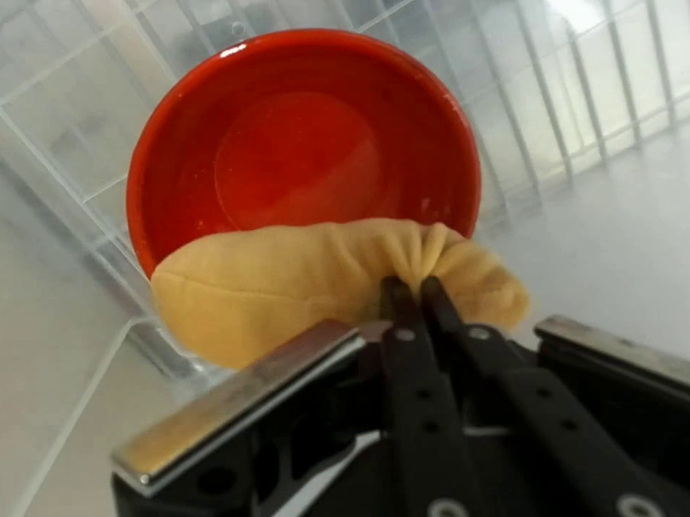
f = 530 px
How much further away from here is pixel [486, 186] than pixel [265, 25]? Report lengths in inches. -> Approx. 2.1 inches.
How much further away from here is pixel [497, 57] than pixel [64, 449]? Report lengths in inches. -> Approx. 1.7 inches.
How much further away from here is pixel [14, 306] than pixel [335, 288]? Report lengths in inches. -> Approx. 2.8 inches.
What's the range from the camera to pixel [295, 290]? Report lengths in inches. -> Approx. 6.5 inches.
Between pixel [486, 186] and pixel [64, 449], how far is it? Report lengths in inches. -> Approx. 10.1 inches.
